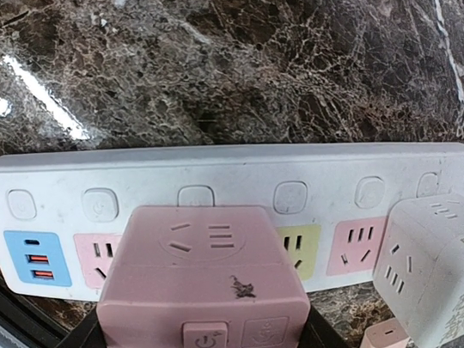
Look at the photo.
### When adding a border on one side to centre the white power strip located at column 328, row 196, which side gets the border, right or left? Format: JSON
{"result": "right"}

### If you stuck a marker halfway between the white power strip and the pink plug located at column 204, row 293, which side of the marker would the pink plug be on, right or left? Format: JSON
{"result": "left"}

